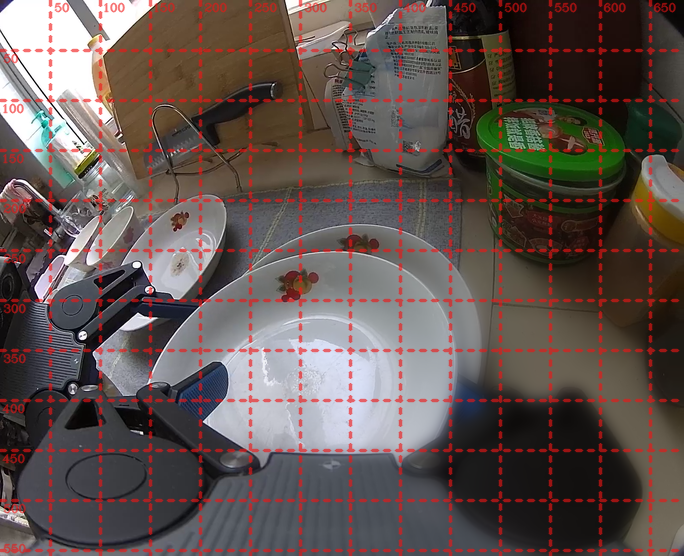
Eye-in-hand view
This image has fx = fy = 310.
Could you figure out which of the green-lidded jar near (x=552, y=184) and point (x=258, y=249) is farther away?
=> Point (x=258, y=249).
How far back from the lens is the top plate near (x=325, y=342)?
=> Approximately 16.4cm.
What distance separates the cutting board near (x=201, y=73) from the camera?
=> Approximately 29.2cm.
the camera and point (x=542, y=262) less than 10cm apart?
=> No.
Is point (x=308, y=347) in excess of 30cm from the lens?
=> No.
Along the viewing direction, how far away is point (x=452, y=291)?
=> Approximately 15.6cm.
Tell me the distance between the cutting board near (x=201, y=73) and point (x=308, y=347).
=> Approximately 34.7cm.
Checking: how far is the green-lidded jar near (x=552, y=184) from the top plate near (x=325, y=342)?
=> Approximately 14.9cm.
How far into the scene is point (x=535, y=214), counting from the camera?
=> Approximately 15.5cm.
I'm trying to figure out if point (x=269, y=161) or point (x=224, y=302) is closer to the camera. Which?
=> Point (x=224, y=302).
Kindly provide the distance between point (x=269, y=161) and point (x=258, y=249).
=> Approximately 16.9cm.
